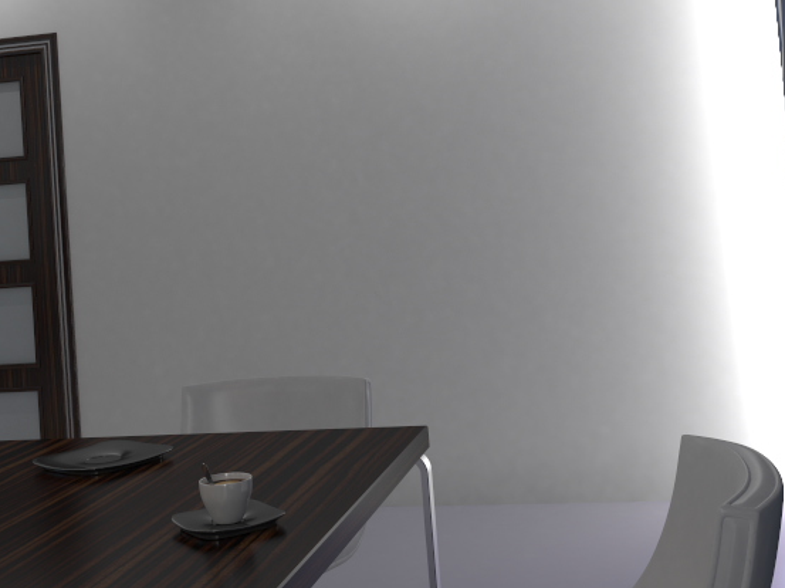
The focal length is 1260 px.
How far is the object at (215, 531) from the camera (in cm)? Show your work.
Endpoints: (180, 529), (283, 510)
Real size ≈ 15.9 cm
Size in the image = √((283 − 180)² + (529 − 510)²) = 105 px
Distance = focal length × real size ÷ size in the image = 1260 × 15.9 ÷ 105 = 190.8 cm
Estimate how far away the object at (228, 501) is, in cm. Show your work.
Endpoints: (199, 493), (251, 493)
Real size ≈ 7.9 cm
Size in the image = 251 − 199 = 52 px
Distance = focal length × real size ÷ size in the image = 1260 × 7.9 ÷ 52 = 191.4 cm
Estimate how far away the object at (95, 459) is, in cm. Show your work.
Endpoints: (38, 466), (172, 446)
Real size ≈ 26.6 cm
Size in the image = √((172 − 38)² + (466 − 446)²) = 135 px
Distance = focal length × real size ÷ size in the image = 1260 × 26.6 ÷ 135 = 248.3 cm
